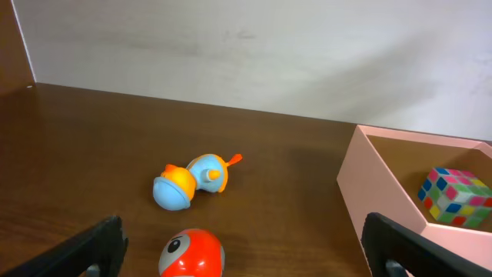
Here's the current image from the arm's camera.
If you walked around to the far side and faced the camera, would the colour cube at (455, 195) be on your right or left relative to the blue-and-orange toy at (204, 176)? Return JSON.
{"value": "left"}
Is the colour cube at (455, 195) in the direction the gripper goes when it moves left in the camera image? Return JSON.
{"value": "no"}
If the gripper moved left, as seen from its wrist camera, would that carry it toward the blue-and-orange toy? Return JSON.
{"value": "yes"}
